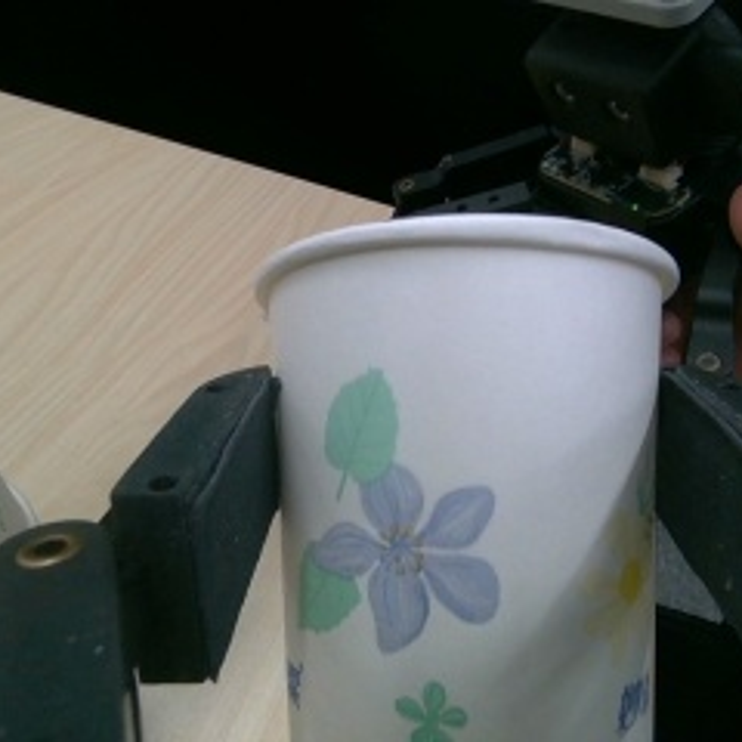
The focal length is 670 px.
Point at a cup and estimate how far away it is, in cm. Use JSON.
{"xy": [468, 323], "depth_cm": 7.8}
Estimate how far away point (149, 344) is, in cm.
36.5
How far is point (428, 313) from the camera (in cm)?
7.9
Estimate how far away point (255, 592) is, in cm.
27.2
